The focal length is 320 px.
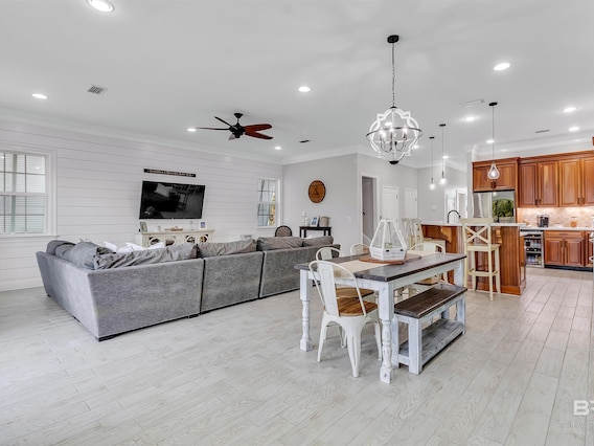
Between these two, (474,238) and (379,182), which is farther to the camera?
(379,182)

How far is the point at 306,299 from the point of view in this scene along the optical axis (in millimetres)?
2856

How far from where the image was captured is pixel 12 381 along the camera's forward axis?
246 centimetres

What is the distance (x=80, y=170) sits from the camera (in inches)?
231

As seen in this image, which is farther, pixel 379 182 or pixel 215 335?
pixel 379 182

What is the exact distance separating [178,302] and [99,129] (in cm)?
417

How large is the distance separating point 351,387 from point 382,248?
4.07 feet

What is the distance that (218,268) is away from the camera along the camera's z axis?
12.9ft

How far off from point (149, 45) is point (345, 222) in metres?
5.38

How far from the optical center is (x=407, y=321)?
2454 millimetres

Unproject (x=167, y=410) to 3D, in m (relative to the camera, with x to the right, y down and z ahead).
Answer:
(-0.80, 1.17, 2.04)

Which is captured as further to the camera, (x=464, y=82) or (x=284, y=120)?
(x=284, y=120)

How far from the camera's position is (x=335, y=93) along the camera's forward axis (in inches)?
172

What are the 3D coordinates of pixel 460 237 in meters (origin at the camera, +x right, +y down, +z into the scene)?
(2.72, 0.23, 5.26)

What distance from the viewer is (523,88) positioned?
4.11 meters

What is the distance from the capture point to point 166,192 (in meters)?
6.89

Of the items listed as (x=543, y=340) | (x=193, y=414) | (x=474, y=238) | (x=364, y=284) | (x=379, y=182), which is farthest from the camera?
(x=379, y=182)

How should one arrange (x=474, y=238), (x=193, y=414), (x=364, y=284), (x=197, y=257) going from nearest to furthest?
(x=193, y=414) → (x=364, y=284) → (x=197, y=257) → (x=474, y=238)

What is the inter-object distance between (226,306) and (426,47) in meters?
3.69

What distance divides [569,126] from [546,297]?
11.5ft

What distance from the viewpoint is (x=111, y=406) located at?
2108mm

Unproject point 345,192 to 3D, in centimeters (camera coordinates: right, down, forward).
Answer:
(116, -73, 758)

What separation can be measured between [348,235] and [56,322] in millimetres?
5540
